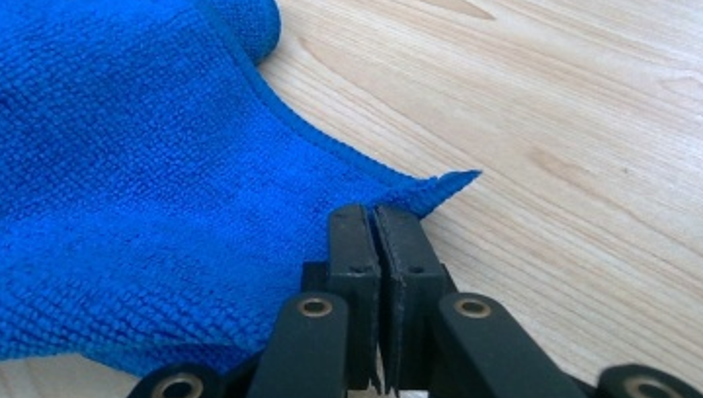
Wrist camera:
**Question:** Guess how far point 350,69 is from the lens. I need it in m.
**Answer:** 0.153m

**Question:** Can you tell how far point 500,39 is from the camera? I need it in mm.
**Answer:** 164mm

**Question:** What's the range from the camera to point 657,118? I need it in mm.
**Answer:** 150mm

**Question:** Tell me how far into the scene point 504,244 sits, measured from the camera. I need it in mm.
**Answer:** 124mm

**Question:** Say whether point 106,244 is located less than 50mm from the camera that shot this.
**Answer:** no

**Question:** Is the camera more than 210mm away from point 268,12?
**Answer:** no

